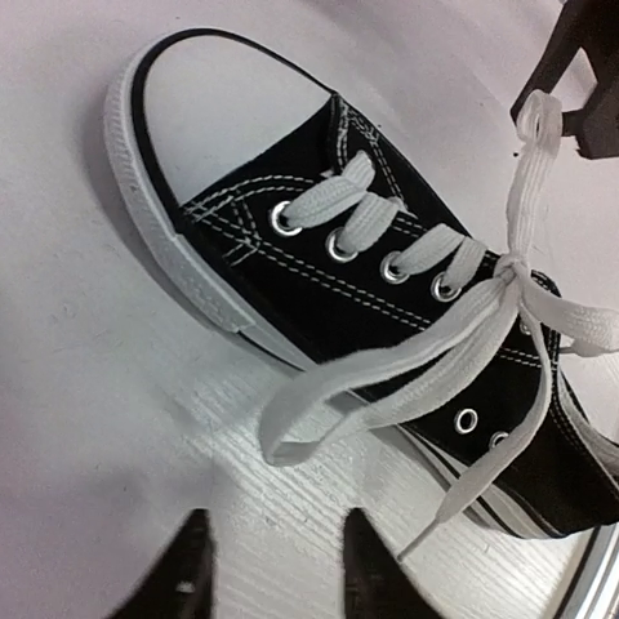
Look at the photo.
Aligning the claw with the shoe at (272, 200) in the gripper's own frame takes 0.3 cm to the left and 6.3 cm up.
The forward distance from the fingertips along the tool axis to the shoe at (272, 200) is 5.0 cm.
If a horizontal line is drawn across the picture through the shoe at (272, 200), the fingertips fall below it.
